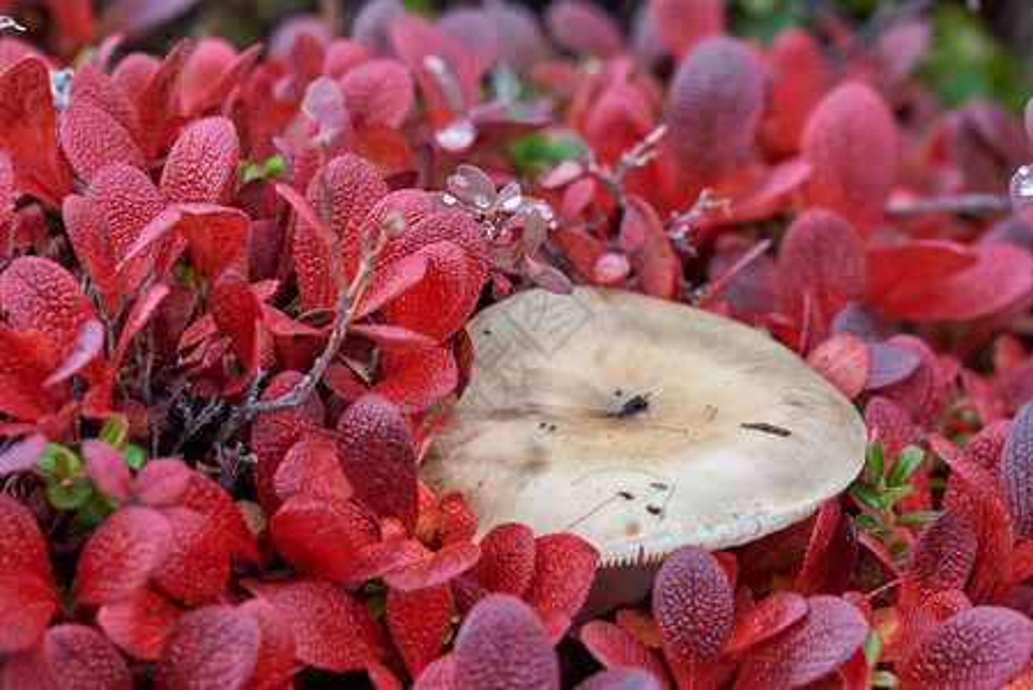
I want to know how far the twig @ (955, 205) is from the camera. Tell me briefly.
39.5cm or so.

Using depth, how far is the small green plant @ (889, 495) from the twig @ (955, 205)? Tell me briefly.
About 13.9cm, straight-line.

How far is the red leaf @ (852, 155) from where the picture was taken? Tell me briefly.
Around 35.1cm.

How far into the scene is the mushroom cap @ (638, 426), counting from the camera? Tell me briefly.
The camera is 27.7cm from the mushroom cap @ (638, 426).

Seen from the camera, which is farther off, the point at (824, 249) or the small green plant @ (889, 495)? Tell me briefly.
Farther: the point at (824, 249)

